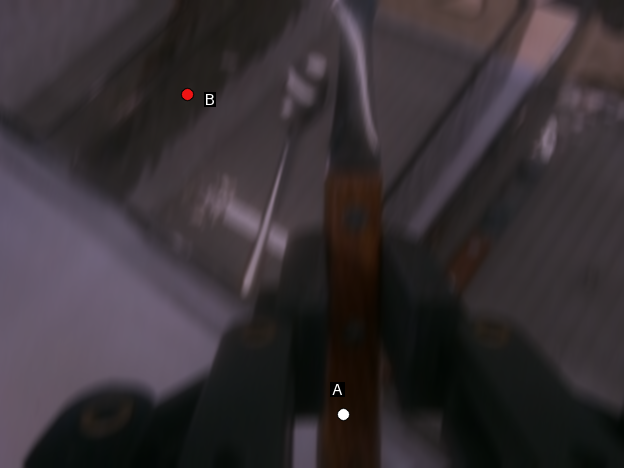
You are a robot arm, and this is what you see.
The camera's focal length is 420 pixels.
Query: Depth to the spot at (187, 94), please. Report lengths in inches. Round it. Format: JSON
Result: {"result_in": 10}
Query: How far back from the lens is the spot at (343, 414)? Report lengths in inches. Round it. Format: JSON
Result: {"result_in": 3}
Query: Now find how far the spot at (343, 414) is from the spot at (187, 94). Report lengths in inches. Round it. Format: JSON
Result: {"result_in": 9}
